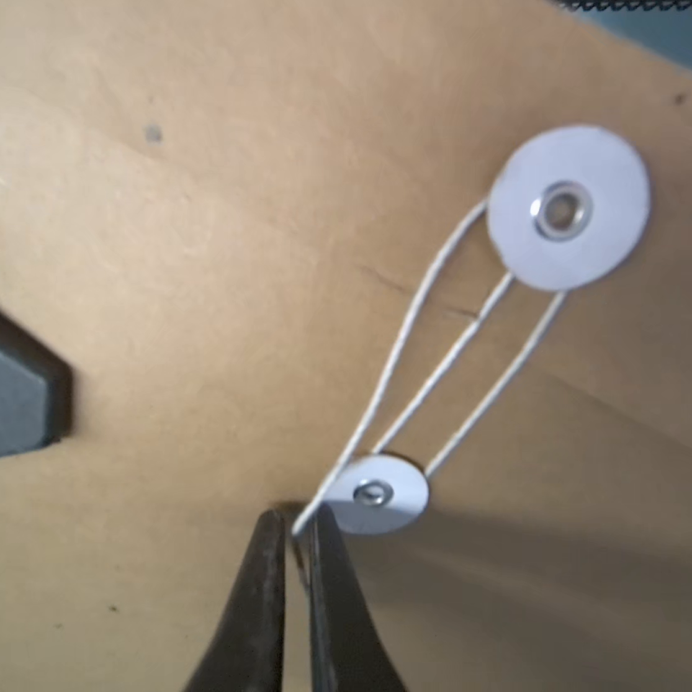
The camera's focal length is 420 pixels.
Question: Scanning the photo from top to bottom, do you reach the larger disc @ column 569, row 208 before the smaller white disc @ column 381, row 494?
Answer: Yes.

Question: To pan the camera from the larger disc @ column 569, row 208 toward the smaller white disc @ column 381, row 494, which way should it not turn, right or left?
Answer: Right.

